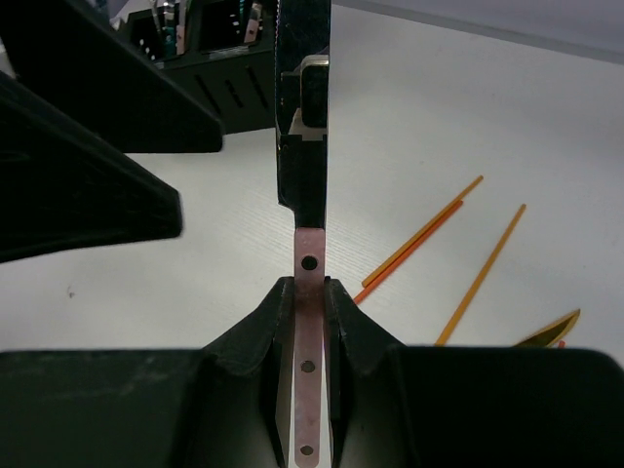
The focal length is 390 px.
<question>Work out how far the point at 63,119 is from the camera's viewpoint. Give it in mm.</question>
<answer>87 millimetres.</answer>
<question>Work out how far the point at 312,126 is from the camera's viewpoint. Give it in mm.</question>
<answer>129 millimetres.</answer>
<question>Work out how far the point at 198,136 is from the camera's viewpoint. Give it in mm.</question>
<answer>158 millimetres.</answer>
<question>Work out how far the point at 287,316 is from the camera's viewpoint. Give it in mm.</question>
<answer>104 millimetres.</answer>
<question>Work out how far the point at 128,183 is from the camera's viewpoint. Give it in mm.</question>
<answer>93 millimetres.</answer>
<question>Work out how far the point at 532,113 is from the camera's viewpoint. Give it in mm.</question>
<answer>455 millimetres.</answer>
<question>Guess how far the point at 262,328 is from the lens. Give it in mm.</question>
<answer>93 millimetres.</answer>
